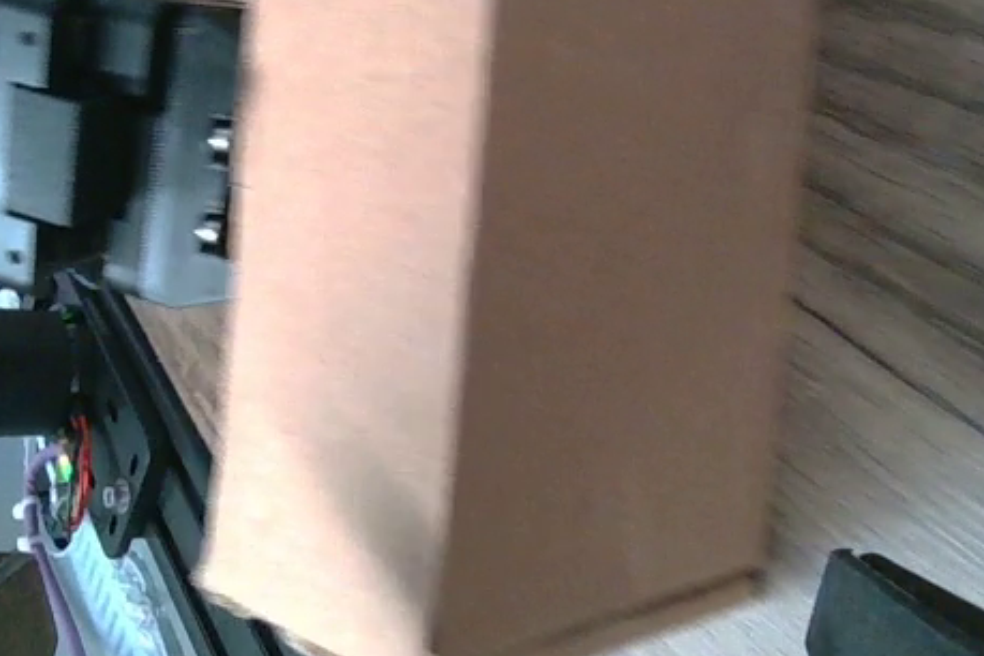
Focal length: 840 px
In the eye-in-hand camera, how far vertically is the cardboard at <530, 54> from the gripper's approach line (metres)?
0.054 up
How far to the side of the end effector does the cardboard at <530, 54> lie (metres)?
0.013 right
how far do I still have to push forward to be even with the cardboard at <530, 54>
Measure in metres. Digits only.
0.042
